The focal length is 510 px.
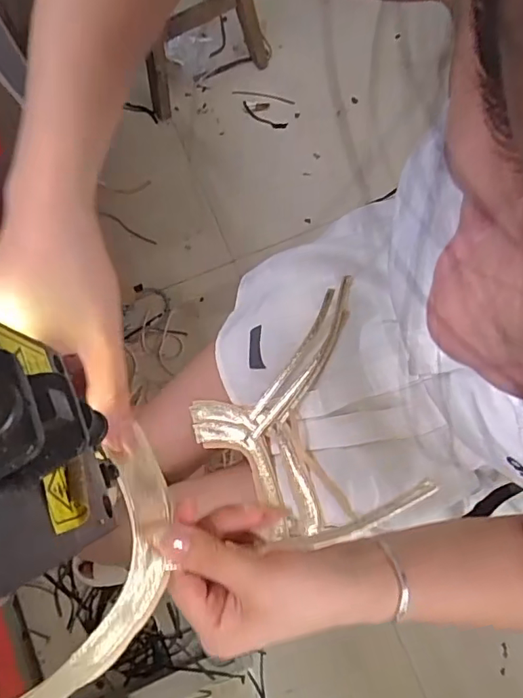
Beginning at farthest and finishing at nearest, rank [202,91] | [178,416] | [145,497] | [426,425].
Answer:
1. [202,91]
2. [178,416]
3. [426,425]
4. [145,497]

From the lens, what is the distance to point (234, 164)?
130.3 cm

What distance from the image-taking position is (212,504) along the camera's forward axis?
59.7cm

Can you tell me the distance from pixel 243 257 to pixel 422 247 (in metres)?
0.930

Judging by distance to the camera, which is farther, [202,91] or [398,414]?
[202,91]

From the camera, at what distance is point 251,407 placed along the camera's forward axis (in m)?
0.617

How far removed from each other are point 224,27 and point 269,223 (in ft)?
1.823

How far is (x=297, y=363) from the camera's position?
0.603 metres

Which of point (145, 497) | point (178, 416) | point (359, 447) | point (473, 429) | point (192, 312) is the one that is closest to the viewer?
point (145, 497)

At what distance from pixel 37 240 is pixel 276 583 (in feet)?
0.697

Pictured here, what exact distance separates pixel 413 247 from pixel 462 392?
10.2 cm

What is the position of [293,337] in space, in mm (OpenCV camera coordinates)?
(37, -13, 601)

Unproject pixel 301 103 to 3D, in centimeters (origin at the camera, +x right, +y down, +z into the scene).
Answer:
(10.6, -64.6, 135.2)

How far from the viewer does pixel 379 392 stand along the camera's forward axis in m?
0.501

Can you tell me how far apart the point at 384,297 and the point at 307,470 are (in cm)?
21.0

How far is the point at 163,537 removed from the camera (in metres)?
0.260

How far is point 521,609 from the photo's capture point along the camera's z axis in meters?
0.377

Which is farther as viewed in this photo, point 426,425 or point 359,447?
point 359,447

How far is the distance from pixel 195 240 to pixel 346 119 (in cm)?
52.1

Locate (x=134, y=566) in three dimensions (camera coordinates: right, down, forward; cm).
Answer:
(-6.4, 11.0, 26.0)

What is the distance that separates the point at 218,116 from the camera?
130.6 centimetres

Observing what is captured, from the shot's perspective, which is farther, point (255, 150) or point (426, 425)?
point (255, 150)

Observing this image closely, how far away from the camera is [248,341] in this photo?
0.615m
